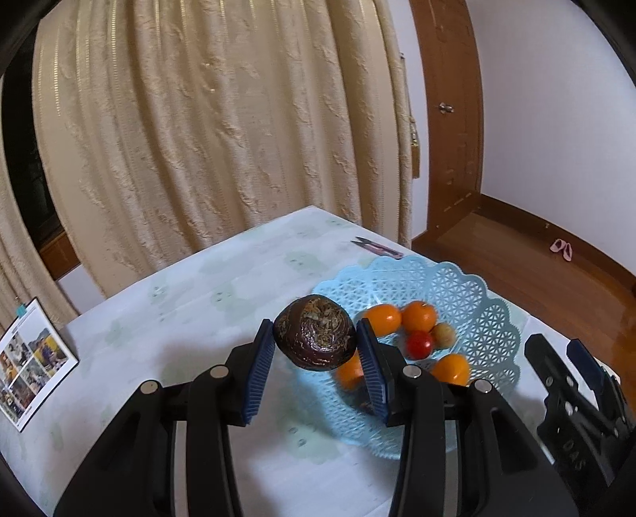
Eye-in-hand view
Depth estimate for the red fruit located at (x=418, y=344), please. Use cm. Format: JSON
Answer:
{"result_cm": 20.4}
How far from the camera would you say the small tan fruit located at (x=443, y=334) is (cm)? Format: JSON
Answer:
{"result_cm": 20.7}
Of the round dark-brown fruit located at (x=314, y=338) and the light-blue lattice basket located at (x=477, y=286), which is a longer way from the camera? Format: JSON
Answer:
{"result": "light-blue lattice basket"}
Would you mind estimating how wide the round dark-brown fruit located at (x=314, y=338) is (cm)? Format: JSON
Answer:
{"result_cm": 3.8}
